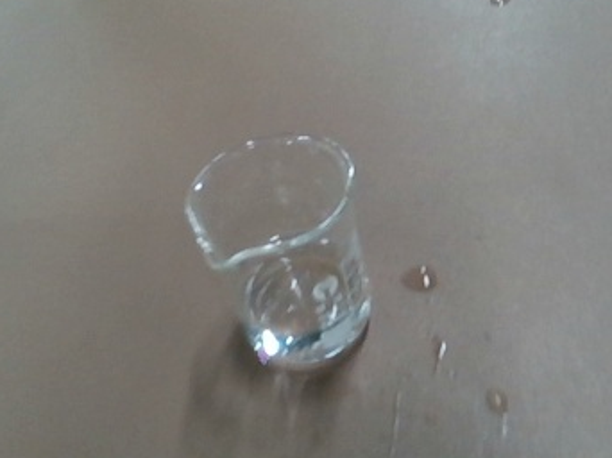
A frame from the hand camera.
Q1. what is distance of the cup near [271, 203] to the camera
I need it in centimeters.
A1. approx. 27.6cm

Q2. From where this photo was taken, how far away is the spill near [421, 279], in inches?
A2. approx. 9.2in

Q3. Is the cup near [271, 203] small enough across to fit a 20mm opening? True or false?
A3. false

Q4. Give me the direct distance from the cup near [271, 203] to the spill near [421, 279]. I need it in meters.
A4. approx. 0.072m

